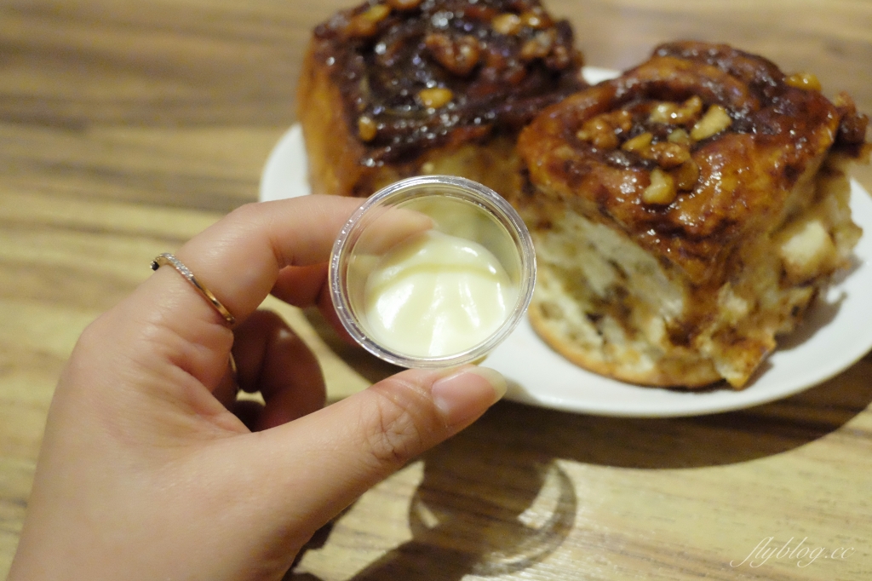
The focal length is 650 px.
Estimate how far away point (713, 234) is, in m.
0.184
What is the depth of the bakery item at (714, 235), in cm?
21.5
